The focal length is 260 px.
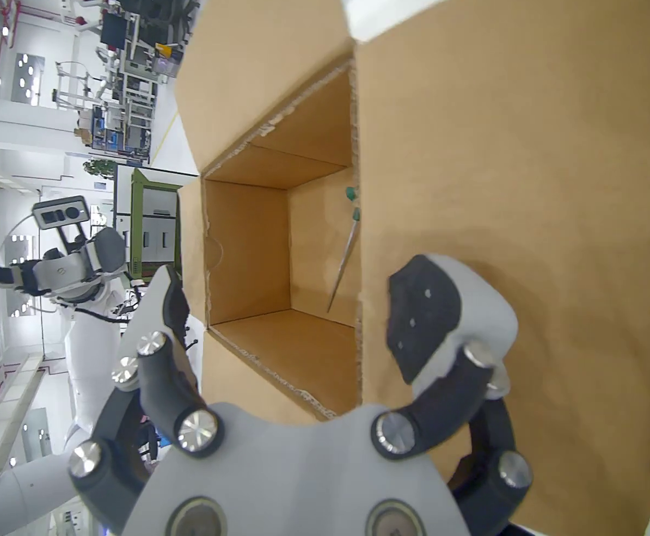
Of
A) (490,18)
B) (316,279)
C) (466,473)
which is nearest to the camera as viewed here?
(466,473)

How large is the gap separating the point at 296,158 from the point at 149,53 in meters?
4.820

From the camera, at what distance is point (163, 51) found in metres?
3.149

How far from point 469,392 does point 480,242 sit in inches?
2.53

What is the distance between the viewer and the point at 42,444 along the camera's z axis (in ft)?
12.264

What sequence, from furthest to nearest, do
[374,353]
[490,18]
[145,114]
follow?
[145,114]
[374,353]
[490,18]

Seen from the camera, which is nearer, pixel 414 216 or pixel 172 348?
pixel 172 348

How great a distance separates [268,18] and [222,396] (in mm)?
375

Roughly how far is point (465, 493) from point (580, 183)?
10.0 centimetres

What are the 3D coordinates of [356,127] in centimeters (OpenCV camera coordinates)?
(1.7, -8.0, 14.3)

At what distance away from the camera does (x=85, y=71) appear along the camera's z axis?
3.711 m

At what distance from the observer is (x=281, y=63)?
164 millimetres

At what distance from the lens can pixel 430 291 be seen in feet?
0.297

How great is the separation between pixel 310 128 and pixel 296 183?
193mm

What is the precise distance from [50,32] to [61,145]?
183.3cm

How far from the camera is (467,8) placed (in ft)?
0.313

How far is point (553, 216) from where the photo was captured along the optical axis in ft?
0.296

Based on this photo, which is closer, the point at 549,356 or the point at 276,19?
the point at 549,356

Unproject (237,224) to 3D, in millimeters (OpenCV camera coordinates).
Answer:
(-141, -69, 397)

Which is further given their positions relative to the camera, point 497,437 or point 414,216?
point 414,216

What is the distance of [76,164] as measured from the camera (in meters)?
4.247

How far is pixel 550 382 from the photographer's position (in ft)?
0.320

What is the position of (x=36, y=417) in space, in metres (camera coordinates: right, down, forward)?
(-4.911, 2.600, 3.813)
